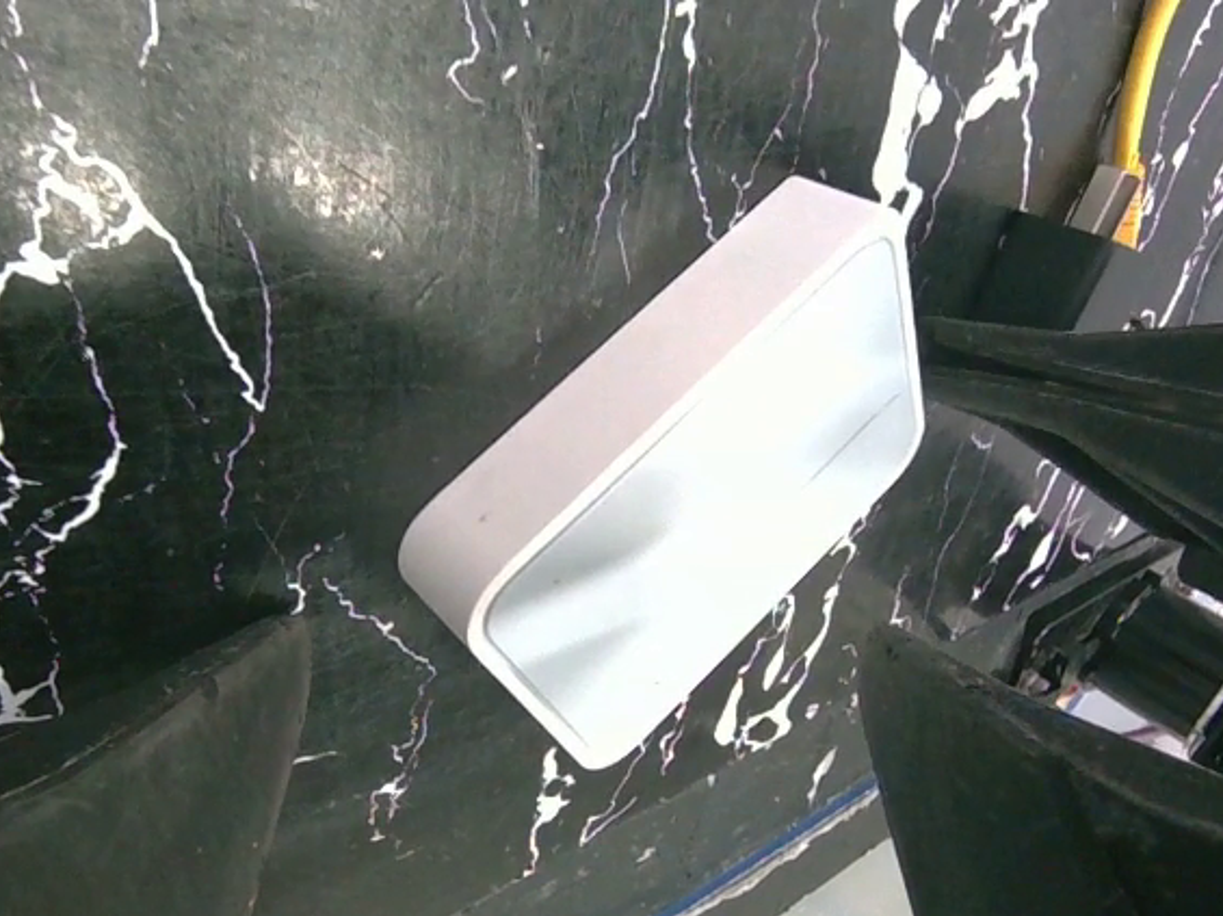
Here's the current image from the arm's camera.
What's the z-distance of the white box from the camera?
15.3 centimeters
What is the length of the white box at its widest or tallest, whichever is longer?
10.1 centimeters
